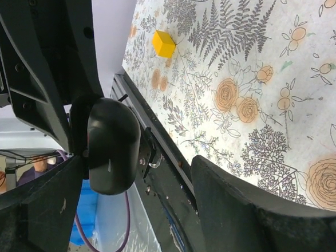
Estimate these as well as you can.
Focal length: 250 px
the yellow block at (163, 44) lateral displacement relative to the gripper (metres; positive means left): -0.043
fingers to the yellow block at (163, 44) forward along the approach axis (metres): 0.295
